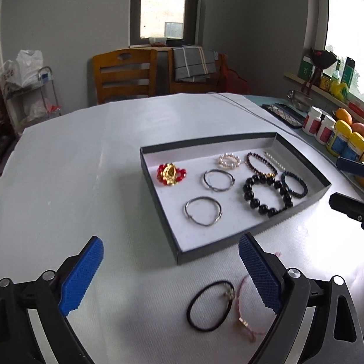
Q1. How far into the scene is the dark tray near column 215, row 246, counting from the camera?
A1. Approximately 17.2 cm.

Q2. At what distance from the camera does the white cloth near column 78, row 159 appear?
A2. Approximately 29.5 cm.

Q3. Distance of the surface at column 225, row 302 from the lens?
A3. Approximately 15.2 cm.

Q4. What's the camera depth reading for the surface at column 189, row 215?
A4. Approximately 22.3 cm.

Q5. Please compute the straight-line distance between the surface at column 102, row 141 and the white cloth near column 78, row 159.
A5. Approximately 6.7 cm.

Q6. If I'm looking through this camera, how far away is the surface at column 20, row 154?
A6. Approximately 29.9 cm.

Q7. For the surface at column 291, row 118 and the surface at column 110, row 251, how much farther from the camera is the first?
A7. Approximately 34.7 cm.

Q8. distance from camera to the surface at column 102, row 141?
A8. Approximately 34.0 cm.

